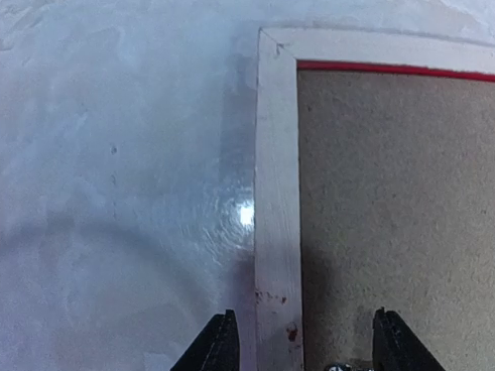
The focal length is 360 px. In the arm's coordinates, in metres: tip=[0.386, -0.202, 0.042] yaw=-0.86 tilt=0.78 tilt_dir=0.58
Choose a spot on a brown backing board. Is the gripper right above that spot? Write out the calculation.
Brown backing board: pixel (462, 212)
Going straight down, the gripper lands at: (298, 321)
Offset right in the picture ~ 0.070 m
Offset up in the picture ~ 0.036 m
Picture right, in the arm's axes = (cos(yaw), sin(yaw)) = (cos(-0.86), sin(-0.86)) = (0.652, -0.758)
Picture up, in the arm's axes = (-sin(yaw), cos(yaw)) = (0.758, 0.652)
Move = offset right * picture right + offset up * picture up = 0.070 * (0.652, -0.758) + 0.036 * (0.758, 0.652) = (0.073, -0.030) m
New position = tip + move = (0.386, -0.202) + (0.073, -0.030) = (0.459, -0.232) m
Distance to move = sqrt(0.073**2 + (-0.030)**2) = 0.079 m
Lined up (within 0.02 m)? 0.079 >= 0.02, so no
